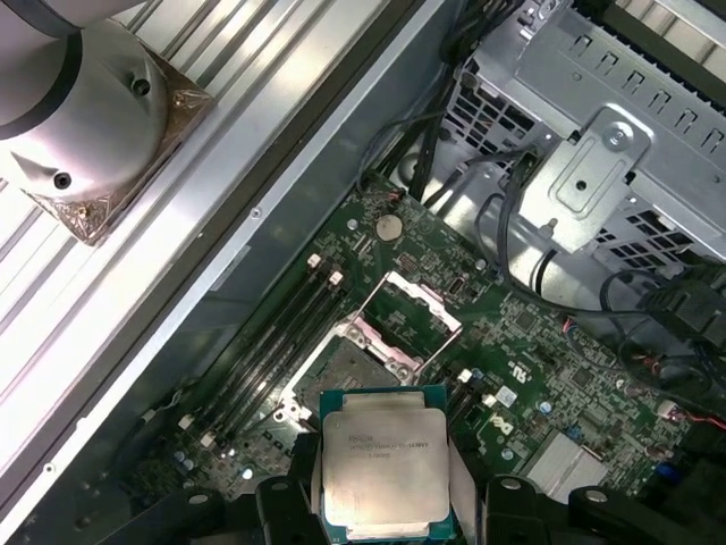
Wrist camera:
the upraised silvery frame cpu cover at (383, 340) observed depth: 33cm
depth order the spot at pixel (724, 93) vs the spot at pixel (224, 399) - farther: the spot at pixel (224, 399)
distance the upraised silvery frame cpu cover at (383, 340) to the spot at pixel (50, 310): 27cm
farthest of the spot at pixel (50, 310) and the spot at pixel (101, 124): the spot at pixel (50, 310)
